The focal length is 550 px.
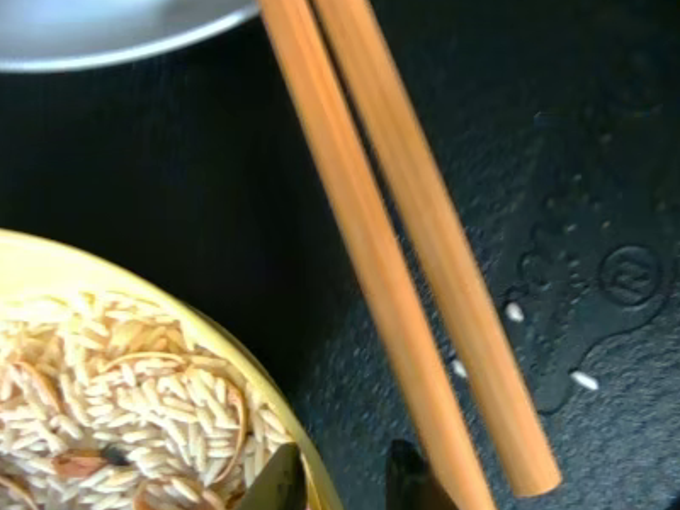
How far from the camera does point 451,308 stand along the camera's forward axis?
0.289 feet

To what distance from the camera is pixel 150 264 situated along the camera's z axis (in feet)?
0.408

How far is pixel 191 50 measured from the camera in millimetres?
123

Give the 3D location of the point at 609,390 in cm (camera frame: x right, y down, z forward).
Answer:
(6.1, 3.1, 12.3)

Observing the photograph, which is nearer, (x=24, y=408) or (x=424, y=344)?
(x=424, y=344)

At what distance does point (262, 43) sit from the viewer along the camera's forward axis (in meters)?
0.122

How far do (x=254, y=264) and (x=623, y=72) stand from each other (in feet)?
0.300

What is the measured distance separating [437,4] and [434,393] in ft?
0.276

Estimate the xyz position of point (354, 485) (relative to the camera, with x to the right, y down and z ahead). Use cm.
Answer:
(0.3, 5.3, 12.4)

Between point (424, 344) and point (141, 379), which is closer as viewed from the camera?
point (424, 344)

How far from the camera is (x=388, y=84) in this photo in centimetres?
9.1

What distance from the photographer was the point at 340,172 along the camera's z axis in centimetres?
9.1

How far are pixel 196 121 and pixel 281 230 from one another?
0.100 feet

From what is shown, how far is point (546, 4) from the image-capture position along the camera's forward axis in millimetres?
121

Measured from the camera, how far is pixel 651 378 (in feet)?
0.402

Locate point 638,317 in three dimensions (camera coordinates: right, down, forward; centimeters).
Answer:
(6.7, 1.4, 12.2)

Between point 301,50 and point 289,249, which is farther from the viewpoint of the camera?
point 289,249

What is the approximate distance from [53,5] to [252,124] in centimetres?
4.9

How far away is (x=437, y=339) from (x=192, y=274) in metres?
0.056

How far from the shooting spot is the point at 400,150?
0.090m
